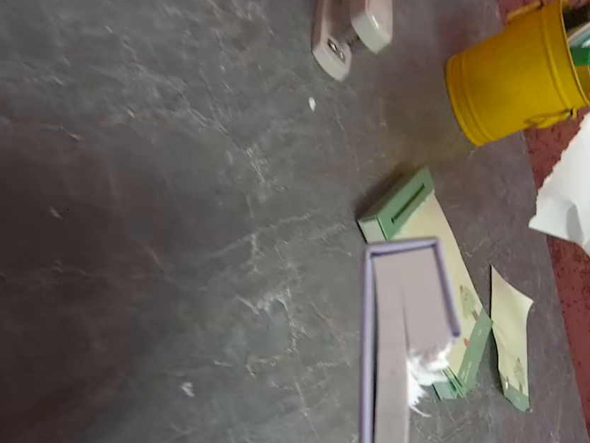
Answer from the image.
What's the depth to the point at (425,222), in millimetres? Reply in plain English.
The point at (425,222) appears at a camera distance of 351 millimetres.
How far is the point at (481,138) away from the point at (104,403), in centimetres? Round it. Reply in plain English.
The actual distance between the point at (481,138) and the point at (104,403) is close to 43 centimetres.
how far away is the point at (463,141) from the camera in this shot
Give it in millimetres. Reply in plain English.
From where the picture was taken, the point at (463,141) is about 478 millimetres away.
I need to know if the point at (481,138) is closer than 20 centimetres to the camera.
No.
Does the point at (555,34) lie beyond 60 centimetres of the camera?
No.
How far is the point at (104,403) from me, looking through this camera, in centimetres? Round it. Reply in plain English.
The point at (104,403) lies at roughly 18 centimetres from the camera.
